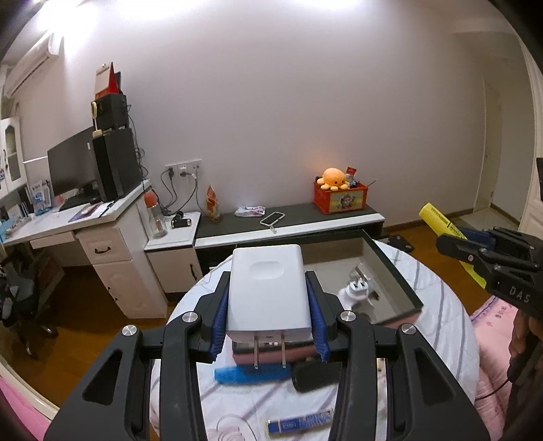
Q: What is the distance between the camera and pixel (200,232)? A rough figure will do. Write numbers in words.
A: forty-seven inches
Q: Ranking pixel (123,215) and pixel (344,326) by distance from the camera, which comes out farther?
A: pixel (123,215)
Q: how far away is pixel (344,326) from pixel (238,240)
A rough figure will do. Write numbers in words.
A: forty-one inches
